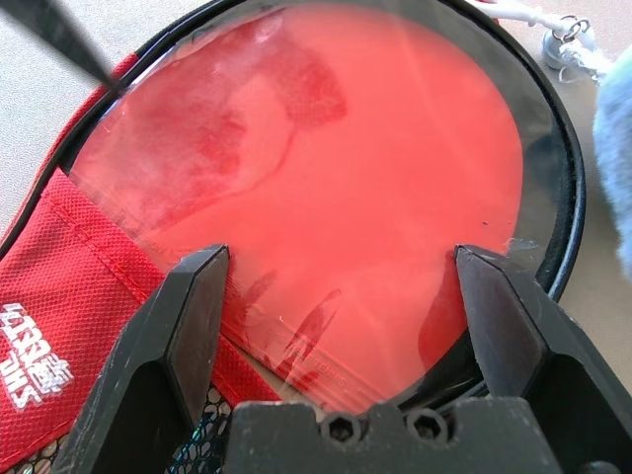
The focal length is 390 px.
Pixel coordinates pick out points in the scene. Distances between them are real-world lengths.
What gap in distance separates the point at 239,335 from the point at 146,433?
46mm

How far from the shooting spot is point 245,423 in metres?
0.058

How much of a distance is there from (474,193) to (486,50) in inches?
2.54

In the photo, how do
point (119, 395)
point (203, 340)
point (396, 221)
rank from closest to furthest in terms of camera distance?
point (119, 395) < point (203, 340) < point (396, 221)

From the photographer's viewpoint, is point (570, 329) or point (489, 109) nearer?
point (570, 329)

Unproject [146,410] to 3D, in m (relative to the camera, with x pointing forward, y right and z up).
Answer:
(0.070, -0.030, -0.032)

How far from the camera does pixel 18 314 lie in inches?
4.44

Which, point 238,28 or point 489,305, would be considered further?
point 238,28

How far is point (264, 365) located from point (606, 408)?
78 millimetres

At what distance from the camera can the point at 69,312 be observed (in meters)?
0.111

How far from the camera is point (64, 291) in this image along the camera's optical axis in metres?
0.114

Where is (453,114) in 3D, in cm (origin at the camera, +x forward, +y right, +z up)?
(14.2, 5.2, 4.5)

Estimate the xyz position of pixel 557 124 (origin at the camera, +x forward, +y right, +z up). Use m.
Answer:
(0.139, 0.089, 0.040)

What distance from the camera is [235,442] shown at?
5.6 centimetres

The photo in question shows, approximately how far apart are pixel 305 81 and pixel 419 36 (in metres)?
0.050

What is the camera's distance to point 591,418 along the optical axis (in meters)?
0.068

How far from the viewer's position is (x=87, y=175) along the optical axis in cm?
13.4

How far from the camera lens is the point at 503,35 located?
0.152 meters

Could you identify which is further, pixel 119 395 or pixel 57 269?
pixel 57 269

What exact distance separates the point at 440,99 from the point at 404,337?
0.292 ft

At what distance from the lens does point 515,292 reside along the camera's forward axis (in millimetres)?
88

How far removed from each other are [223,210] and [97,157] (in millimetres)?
52

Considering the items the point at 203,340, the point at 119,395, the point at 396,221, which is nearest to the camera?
the point at 119,395
